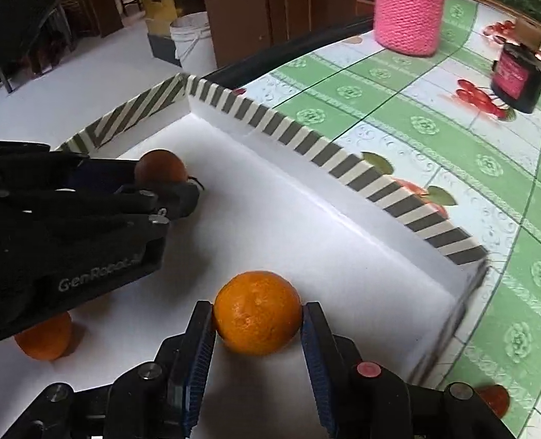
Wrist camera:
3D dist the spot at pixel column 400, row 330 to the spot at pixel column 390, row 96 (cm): 19.4
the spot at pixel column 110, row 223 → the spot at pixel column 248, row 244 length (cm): 8.3
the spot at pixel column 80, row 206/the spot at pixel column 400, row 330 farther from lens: spot at pixel column 400, row 330
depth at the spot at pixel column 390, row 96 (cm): 23.9
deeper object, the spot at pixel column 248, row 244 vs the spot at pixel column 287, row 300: spot at pixel column 248, row 244
